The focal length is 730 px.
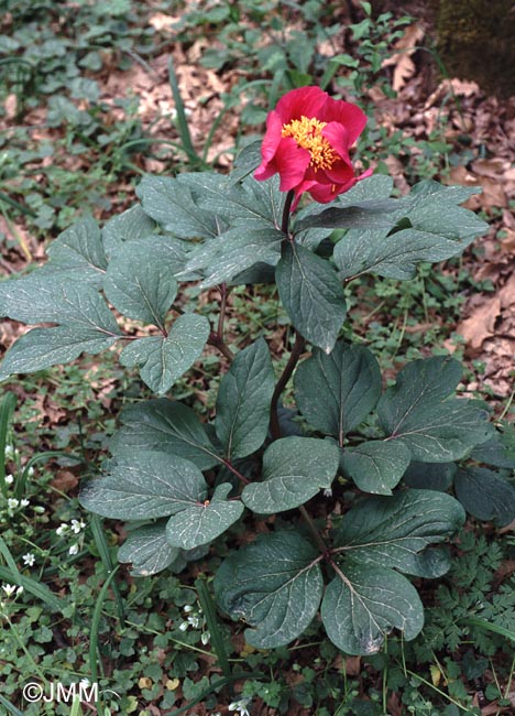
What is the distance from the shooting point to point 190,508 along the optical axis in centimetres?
184

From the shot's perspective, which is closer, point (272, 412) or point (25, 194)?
point (272, 412)

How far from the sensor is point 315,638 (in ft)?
7.12

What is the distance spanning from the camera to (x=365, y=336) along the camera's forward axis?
2910 millimetres

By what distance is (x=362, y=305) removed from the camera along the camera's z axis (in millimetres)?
3014

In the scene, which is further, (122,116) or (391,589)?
(122,116)

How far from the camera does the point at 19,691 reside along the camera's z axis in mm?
2111

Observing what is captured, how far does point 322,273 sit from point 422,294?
1.43 meters

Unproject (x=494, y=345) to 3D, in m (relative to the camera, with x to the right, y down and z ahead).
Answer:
(0.91, -0.05, 2.82)

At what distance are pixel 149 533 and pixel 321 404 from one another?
59 centimetres

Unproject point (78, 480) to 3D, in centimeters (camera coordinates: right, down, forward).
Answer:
(-62, 43, 256)

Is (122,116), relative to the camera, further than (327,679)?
Yes

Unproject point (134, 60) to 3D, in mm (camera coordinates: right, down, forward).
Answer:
(-677, -1643, 4051)

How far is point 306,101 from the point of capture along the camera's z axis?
1.62 meters

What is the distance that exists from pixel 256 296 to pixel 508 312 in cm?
101

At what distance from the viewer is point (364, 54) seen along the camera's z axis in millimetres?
3064

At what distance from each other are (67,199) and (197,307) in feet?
3.13

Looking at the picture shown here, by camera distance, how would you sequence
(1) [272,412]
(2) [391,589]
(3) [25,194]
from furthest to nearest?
1. (3) [25,194]
2. (1) [272,412]
3. (2) [391,589]

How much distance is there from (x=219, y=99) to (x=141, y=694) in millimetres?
2898

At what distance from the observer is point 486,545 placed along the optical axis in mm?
2191

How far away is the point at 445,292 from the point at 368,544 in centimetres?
140

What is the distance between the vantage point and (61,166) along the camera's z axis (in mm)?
3639

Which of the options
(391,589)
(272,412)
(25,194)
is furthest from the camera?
(25,194)
